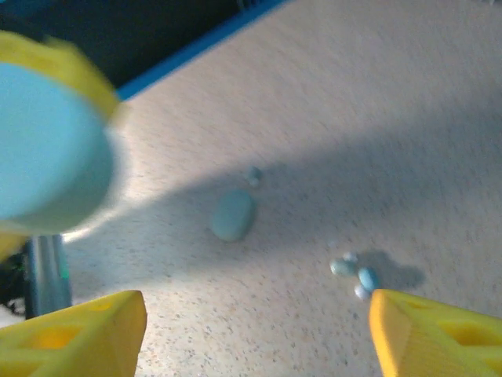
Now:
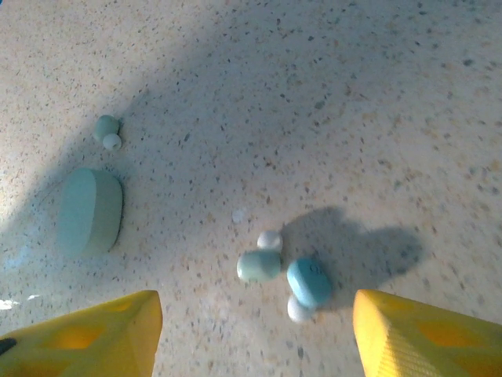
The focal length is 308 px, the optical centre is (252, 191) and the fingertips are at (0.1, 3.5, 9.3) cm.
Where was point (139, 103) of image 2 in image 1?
[275, 168]
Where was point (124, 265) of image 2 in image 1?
[244, 252]
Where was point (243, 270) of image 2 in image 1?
[335, 266]
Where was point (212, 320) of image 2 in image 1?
[303, 293]
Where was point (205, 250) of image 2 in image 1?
[306, 255]
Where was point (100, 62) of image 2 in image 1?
[250, 137]
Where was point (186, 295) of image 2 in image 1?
[288, 277]
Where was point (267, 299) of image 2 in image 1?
[340, 287]
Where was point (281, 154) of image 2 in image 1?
[362, 221]
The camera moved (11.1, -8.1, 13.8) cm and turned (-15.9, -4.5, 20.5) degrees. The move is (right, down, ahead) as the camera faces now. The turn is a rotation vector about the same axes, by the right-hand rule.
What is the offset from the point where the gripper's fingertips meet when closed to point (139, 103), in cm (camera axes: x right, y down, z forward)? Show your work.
In image 1: (275, 168)
Lens distortion: small
Without the rotation = (275, 168) rotated by (15.9, 4.5, -20.5) degrees = (275, 67)
Shift in x = 275 − 139 = 136 px
Pixels from centre = 275 − 252 = 23 px
Depth = (focal length × move right − pixels from centre × move ahead) / shift = (308 × 11.1 − 23 × 13.8) / 136 = (3418.8 − 317.4) / 136 = 3101.4 / 136 = 22.8 cm
Right of the camera = (x − centre x) × depth / focal length = (139 − 252) × 22.8 / 308 = -8.4 cm
Down from the camera = (y − centre y) × depth / focal length = (103 − 191) × 22.8 / 308 = -6.5 cm
From the fingertips = (right, down, depth) − fingertips = (-8.4, -6.5, 22.8) − (0.1, 3.5, 9.3) = (-8.5, -10.0, 13.5) cm
Between the fingers? no
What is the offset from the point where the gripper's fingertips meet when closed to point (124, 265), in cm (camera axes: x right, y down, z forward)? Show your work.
In image 1: (244, 252)
Lens distortion: small
Without the rotation = (244, 252) rotated by (15.9, 4.5, -20.5) degrees = (274, 162)
Shift in x = 274 − 124 = 150 px
Pixels from centre = 274 − 252 = 22 px
Depth = (focal length × move right − pixels from centre × move ahead) / shift = (308 × 11.1 − 22 × 13.8) / 150 = (3418.8 − 303.6) / 150 = 3115.2 / 150 = 20.8 cm
Right of the camera = (x − centre x) × depth / focal length = (124 − 252) × 20.8 / 308 = -8.6 cm
Down from the camera = (y − centre y) × depth / focal length = (265 − 191) × 20.8 / 308 = 5.0 cm
From the fingertips = (right, down, depth) − fingertips = (-8.6, 5.0, 20.8) − (0.1, 3.5, 9.3) = (-8.7, 1.5, 11.5) cm
Between the fingers? no
